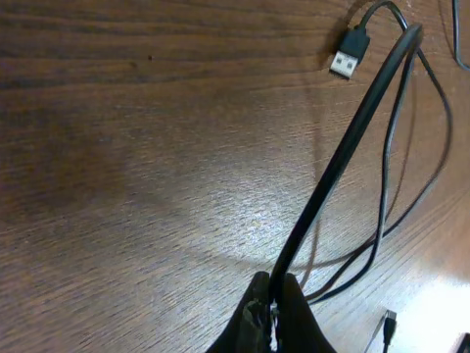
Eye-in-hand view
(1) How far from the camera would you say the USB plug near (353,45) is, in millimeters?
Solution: I'd estimate 174 millimeters.
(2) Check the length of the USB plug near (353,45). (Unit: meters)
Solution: Around 0.03 meters, longest side.
